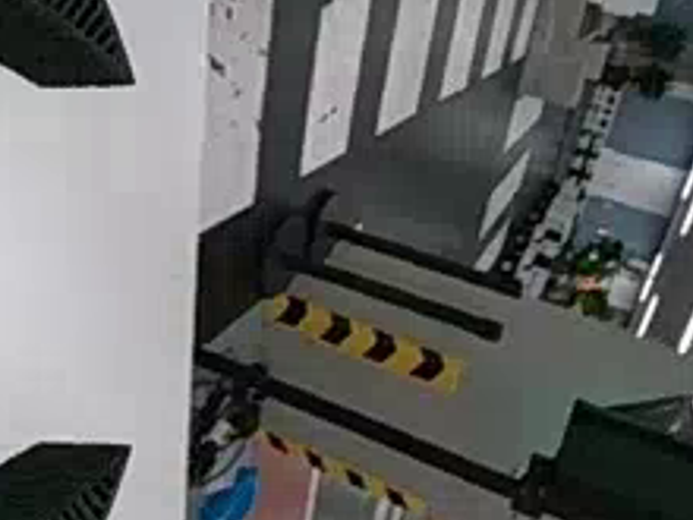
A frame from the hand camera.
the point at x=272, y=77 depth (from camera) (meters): 2.178
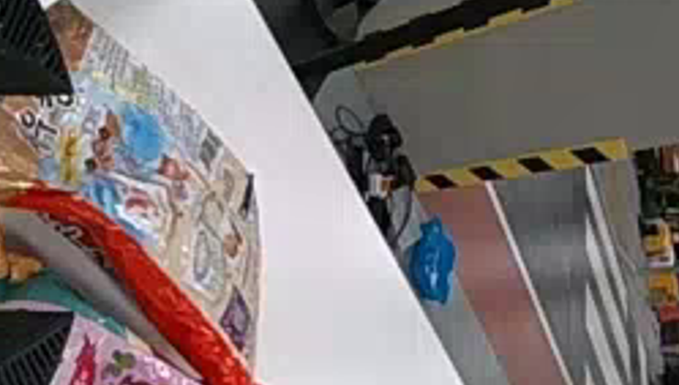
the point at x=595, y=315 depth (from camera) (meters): 6.124
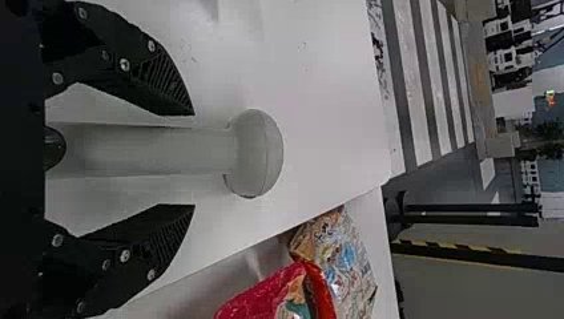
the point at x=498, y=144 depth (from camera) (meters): 5.504
